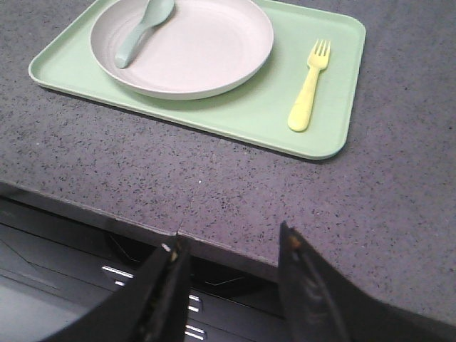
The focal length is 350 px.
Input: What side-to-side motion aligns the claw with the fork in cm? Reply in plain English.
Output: 11.4 cm to the right.
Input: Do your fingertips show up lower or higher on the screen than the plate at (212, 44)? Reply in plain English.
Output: The fingertips are lower in the picture.
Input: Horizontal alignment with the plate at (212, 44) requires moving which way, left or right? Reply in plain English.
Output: Hmm, left.
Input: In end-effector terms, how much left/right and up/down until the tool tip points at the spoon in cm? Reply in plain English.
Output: Move 12.7 cm to the left and 4.5 cm up.
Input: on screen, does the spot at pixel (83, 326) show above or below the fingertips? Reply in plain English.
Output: The spot at pixel (83, 326) appears below the fingertips in the image.
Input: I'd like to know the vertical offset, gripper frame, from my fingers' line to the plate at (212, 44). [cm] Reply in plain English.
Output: Estimate: 5.4 cm up.
